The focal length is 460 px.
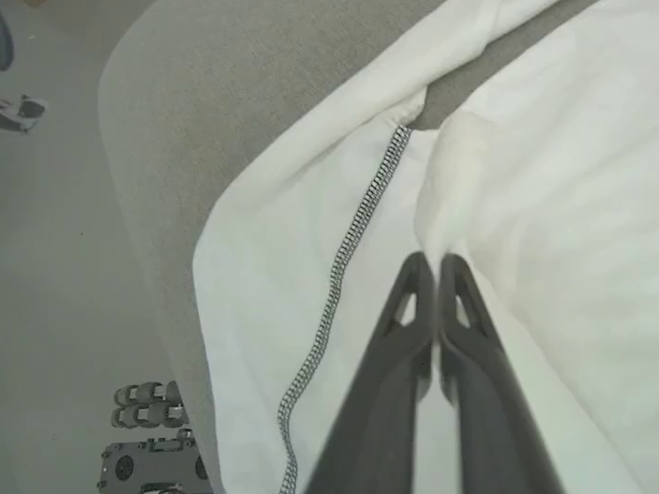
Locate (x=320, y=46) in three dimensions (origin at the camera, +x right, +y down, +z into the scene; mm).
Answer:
(-5, -127, 291)

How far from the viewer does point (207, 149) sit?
0.31 m

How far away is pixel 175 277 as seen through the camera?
283mm

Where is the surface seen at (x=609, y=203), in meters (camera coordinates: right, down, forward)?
(0.116, -0.017, 0.174)

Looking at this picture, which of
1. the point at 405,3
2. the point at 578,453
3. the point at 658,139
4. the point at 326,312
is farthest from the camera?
the point at 405,3

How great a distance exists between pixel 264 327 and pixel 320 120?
4.56 inches

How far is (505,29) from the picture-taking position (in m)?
0.23

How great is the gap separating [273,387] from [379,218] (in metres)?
0.09

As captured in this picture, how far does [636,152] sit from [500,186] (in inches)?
2.33

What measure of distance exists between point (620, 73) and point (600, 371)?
134 mm

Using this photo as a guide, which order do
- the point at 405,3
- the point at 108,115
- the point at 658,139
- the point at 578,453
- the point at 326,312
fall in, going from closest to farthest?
the point at 578,453 → the point at 658,139 → the point at 326,312 → the point at 405,3 → the point at 108,115

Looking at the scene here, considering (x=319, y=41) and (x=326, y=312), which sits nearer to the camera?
(x=326, y=312)

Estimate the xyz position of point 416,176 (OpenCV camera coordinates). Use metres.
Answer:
(0.043, -0.034, 0.223)

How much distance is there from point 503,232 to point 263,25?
0.766 ft

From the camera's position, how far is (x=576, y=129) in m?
0.19

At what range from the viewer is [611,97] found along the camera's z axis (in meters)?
0.19

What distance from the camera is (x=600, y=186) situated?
0.18m

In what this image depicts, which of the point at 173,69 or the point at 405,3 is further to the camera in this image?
the point at 173,69

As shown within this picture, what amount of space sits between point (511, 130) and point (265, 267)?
0.14m

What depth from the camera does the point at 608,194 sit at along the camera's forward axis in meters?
0.17

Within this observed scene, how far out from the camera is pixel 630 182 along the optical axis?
17.2 centimetres

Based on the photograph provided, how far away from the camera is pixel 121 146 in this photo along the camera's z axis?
1.172 ft

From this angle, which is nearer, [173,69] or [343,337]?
[343,337]
